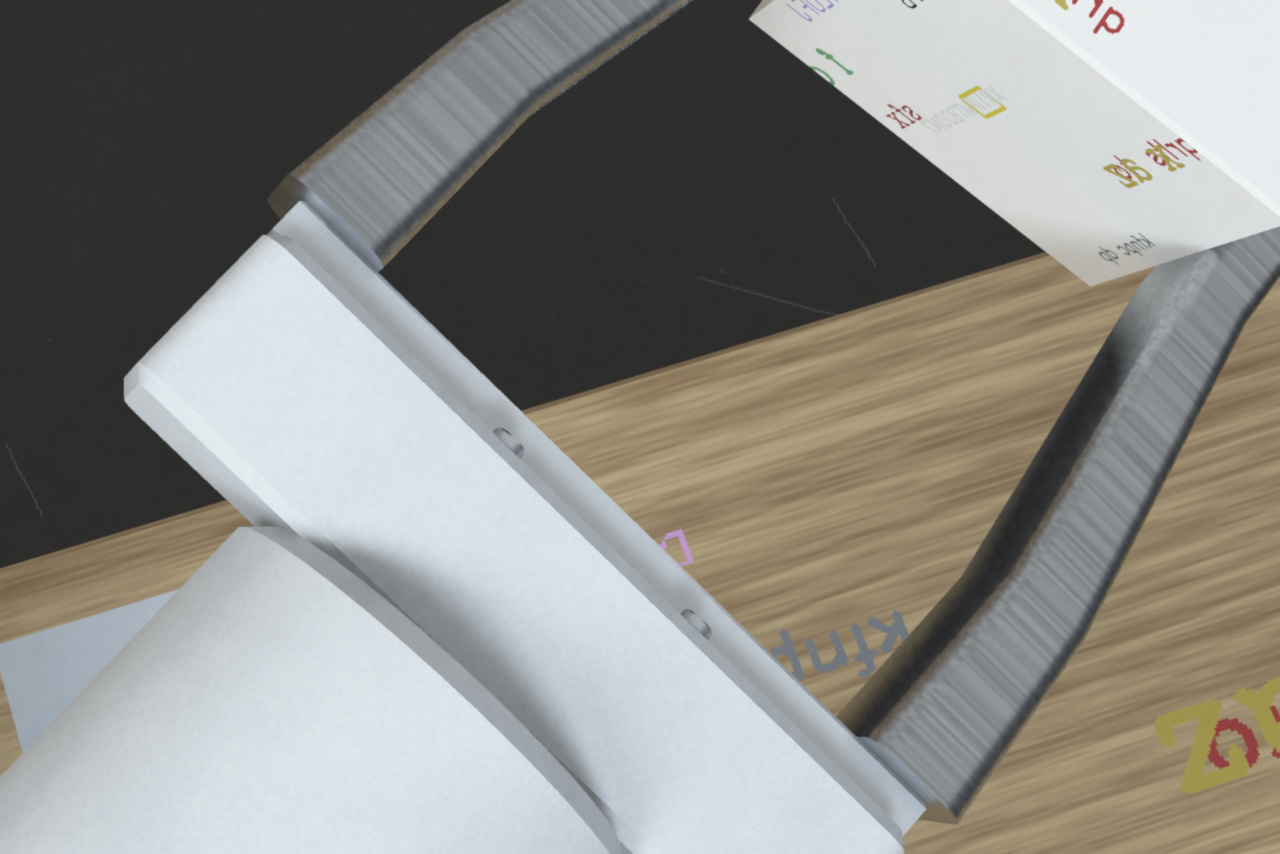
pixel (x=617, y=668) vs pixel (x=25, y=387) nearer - Pixel (x=617, y=668).
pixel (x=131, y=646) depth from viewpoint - 40.4 cm.
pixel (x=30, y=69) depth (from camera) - 141.5 cm.
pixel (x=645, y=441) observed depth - 67.6 cm.
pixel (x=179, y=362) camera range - 39.8 cm.
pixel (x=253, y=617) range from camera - 39.1 cm.
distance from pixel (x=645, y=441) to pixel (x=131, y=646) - 28.1 cm.
